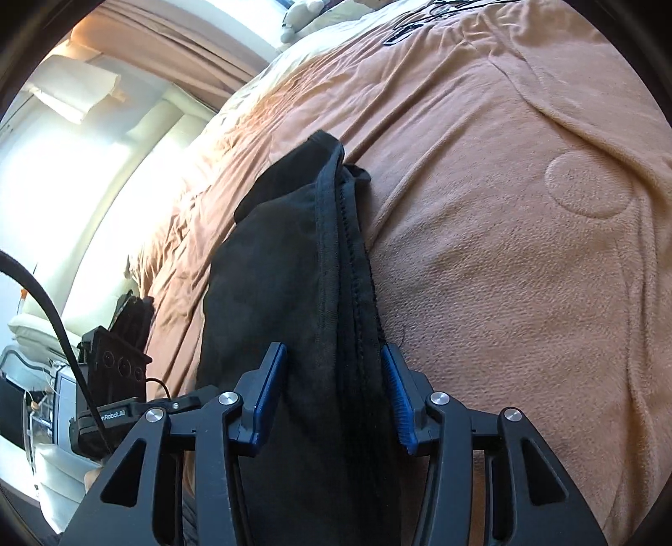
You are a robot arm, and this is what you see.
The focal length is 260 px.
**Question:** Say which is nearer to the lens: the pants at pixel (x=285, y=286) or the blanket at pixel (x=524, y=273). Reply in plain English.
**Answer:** The blanket is the nearer one.

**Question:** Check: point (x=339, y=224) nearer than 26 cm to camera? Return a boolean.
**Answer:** true

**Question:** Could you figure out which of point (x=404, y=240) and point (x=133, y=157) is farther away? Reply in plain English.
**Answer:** point (x=133, y=157)

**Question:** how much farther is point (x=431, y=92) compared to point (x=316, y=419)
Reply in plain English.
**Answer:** 10 cm, approximately.

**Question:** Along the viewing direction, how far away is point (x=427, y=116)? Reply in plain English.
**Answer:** Depth: 20 cm.

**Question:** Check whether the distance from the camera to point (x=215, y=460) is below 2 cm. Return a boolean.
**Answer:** false

